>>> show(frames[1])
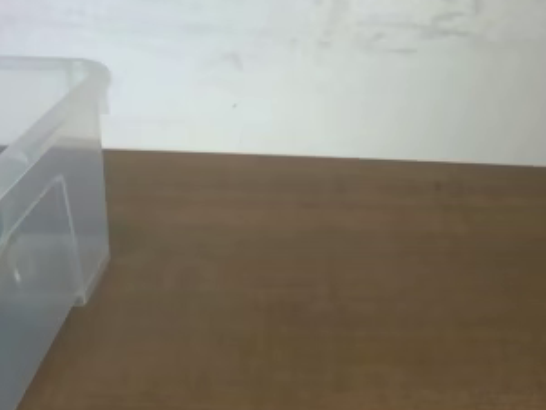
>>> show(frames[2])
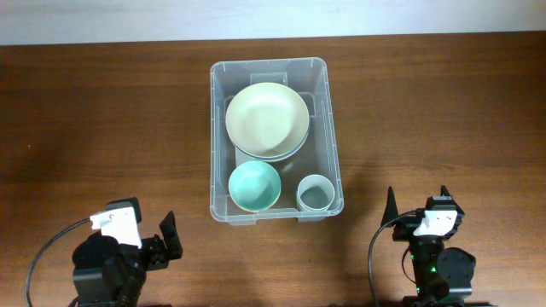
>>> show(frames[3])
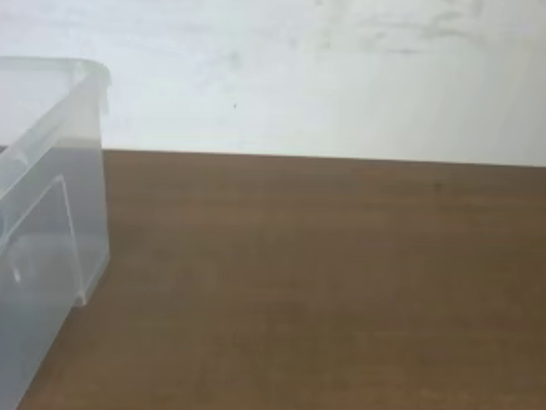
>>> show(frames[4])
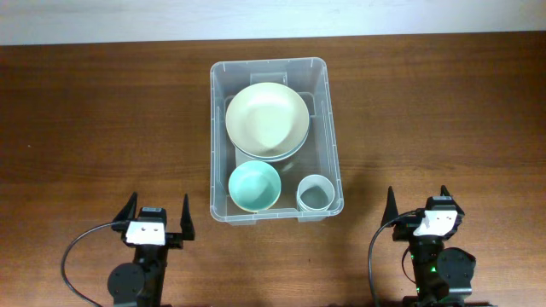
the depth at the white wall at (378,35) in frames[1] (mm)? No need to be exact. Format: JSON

{"value_mm": 572}

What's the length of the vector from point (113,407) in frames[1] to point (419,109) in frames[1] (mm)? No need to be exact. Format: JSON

{"value_mm": 418}

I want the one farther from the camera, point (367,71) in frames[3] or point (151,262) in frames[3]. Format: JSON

{"value": "point (367,71) in frames[3]"}

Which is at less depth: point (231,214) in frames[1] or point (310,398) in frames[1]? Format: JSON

{"value": "point (310,398) in frames[1]"}

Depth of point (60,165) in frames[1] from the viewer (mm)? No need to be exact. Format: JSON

{"value_mm": 351}

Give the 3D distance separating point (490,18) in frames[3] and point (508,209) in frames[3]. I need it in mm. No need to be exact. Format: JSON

{"value_mm": 184}

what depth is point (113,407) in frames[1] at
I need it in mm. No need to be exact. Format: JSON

{"value_mm": 327}

